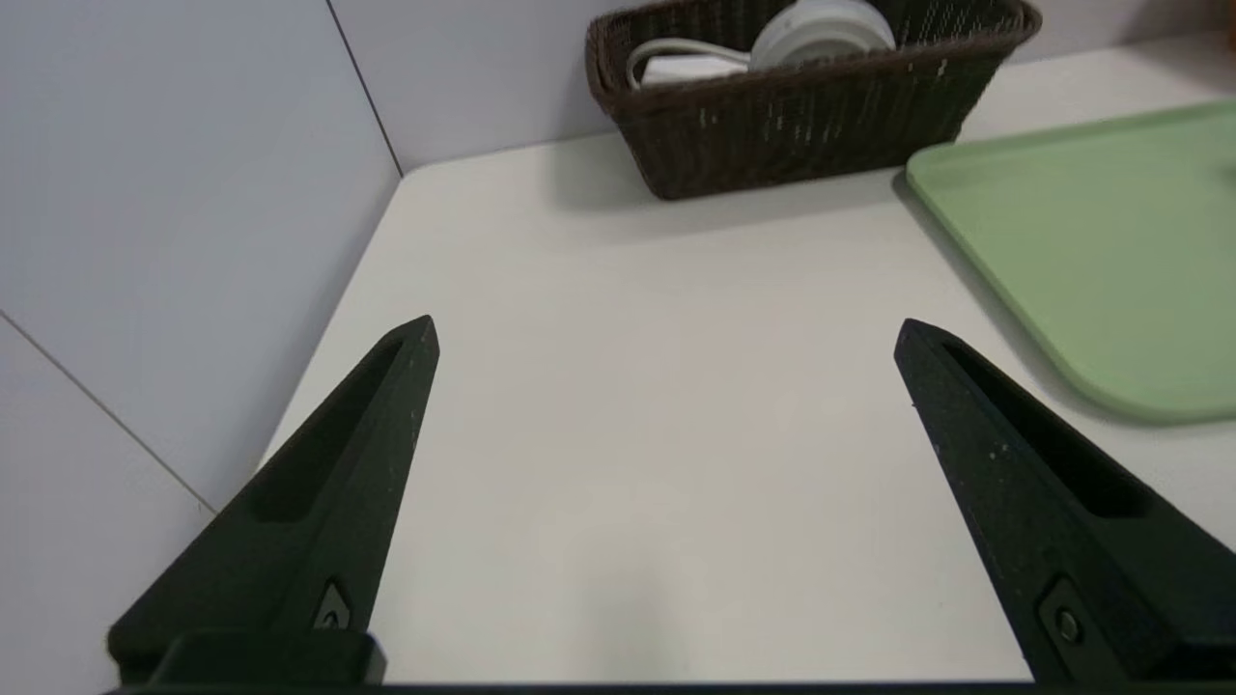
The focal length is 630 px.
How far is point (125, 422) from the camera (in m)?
0.29
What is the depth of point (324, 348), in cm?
43.4
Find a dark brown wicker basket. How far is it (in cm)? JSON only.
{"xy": [822, 119], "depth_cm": 43.3}
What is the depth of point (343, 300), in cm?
47.6
